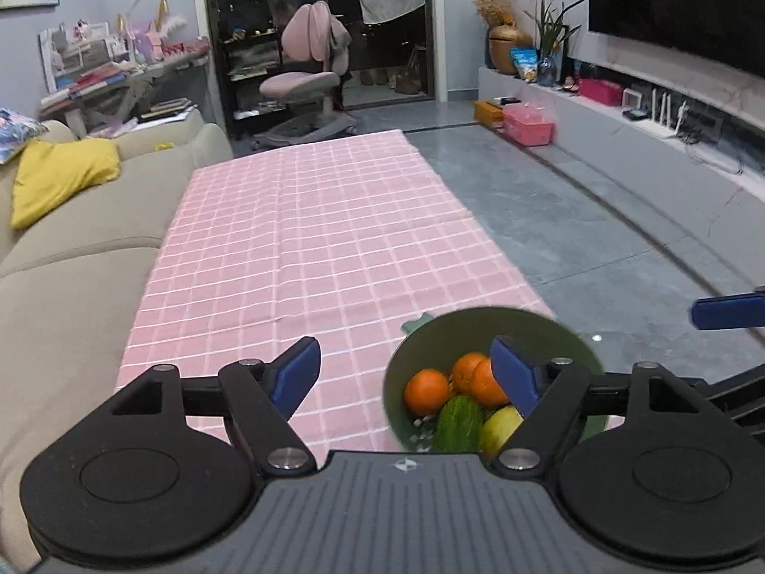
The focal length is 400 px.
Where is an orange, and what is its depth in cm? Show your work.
Position in the image: (427, 391)
Edges: (411, 412), (442, 372)
Apparent size = sqrt((442 - 411)**2 + (412 - 372)**2) = 51 px
Actual size ~ 4.5 cm
Distance = focal length * actual size / apparent size = 400 * 4.5 / 51 = 35.3 cm
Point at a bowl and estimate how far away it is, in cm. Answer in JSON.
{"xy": [456, 323], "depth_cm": 38.0}
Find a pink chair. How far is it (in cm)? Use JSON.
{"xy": [308, 77], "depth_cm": 202.1}
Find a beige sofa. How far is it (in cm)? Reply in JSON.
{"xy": [71, 278], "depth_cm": 58.9}
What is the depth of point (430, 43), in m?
2.812
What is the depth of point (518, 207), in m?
1.524
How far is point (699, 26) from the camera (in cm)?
105.9
